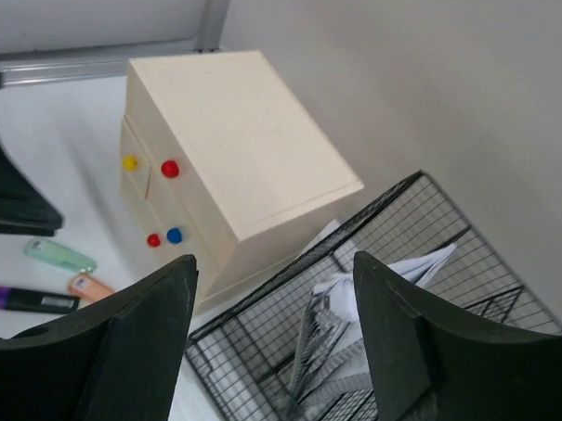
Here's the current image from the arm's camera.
Query: What's the z-distance of the point at [182, 19] from the camera (cm)? No need to be exact.
Result: 84cm.
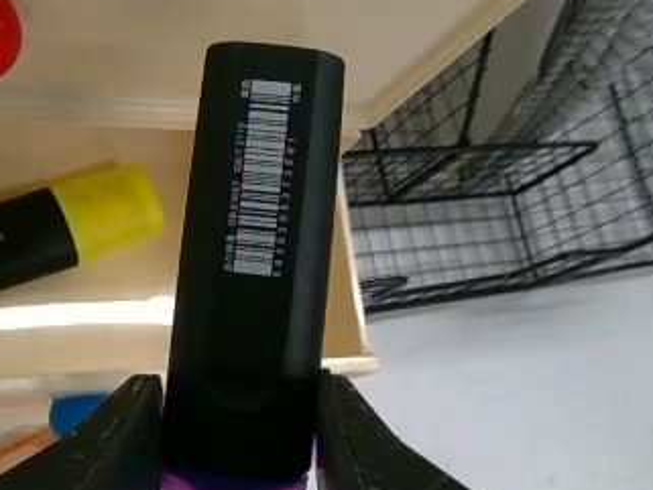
Query: What's the z-distance of the point at [60, 261] from the camera (cm)? No need to be exact.
Result: 24cm.
